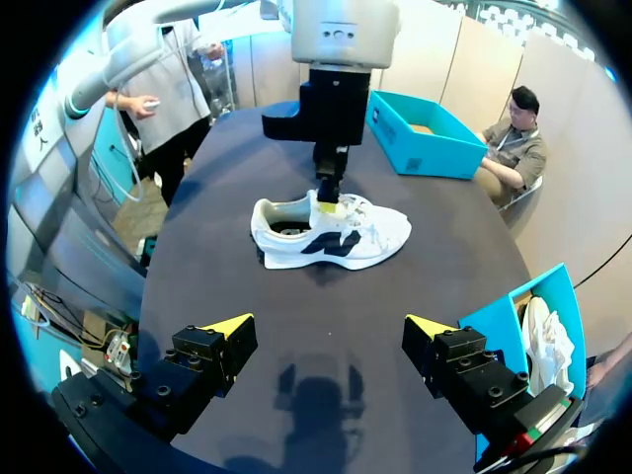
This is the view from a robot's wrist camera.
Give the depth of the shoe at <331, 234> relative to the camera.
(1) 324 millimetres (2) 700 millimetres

1

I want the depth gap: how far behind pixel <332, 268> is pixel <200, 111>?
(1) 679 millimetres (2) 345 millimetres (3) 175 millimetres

2

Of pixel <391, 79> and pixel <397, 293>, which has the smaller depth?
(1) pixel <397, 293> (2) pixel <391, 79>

1

